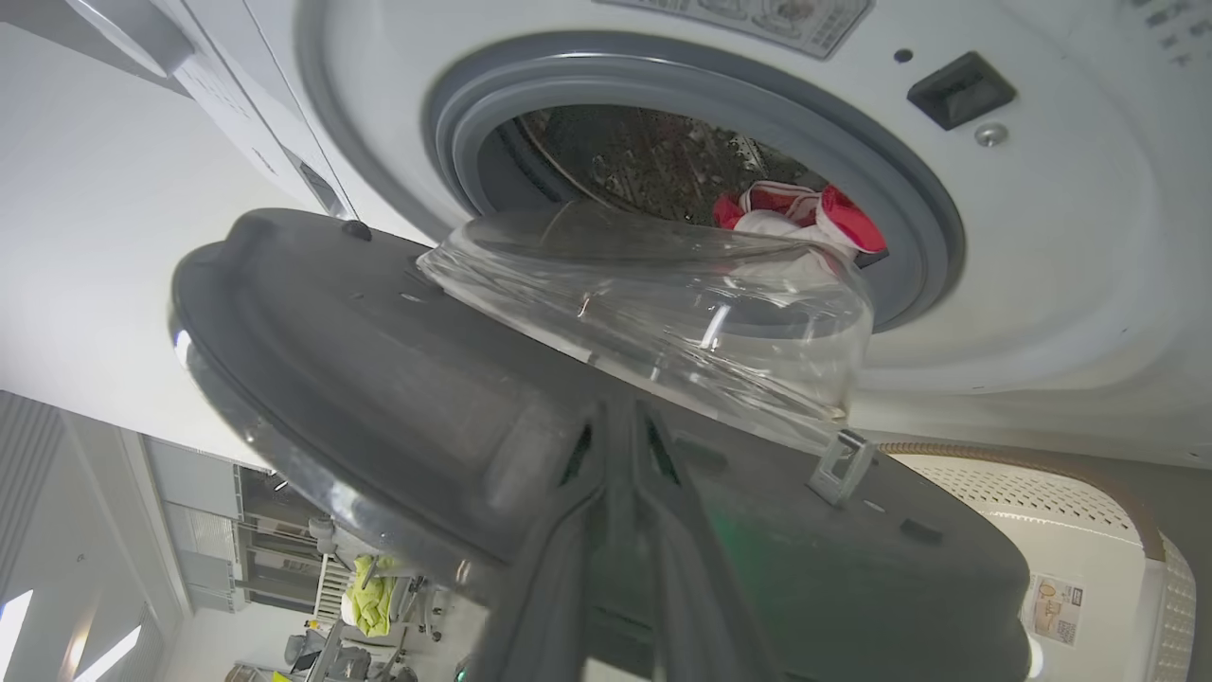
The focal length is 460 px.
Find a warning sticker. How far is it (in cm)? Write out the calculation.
Position in the image: (1054, 598)
Edges: (1047, 638), (1059, 578)
Size in the image = sqrt((1059 - 1047)^2 + (638 - 578)^2) = 61 px
True size: about 5.2 cm
Depth = focal length * true size / size in the image = 460 * 5.2 / 61 = 39.2 cm
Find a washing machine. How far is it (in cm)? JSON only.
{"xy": [999, 116], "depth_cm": 13.2}
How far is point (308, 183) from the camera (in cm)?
39.3
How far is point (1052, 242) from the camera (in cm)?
17.7
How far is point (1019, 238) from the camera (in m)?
0.18
